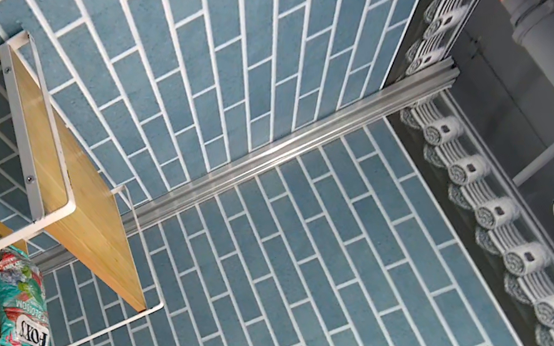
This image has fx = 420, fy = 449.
Prompt: What depth would a depth sensor at the camera report for the spot at (370, 60)? A rough figure will do.
Response: About 0.82 metres

Prompt: which of the spot at (152, 26) and the spot at (152, 164) does the camera see from farther away
Response: The spot at (152, 164)

Prompt: Now find how far the spot at (152, 164) is from the spot at (152, 26). A rough figure will do.
Response: About 0.27 metres

Prompt: Can you tell how far the spot at (53, 74) is from the camera? A rough figure will do.
Response: About 0.48 metres

Prompt: How far from the spot at (503, 260) is the spot at (197, 72)? A rough figure will do.
Response: About 0.56 metres

Prompt: How far away does the spot at (503, 260) sit from the point where this was shot? A rough figure will do.
Response: About 0.80 metres

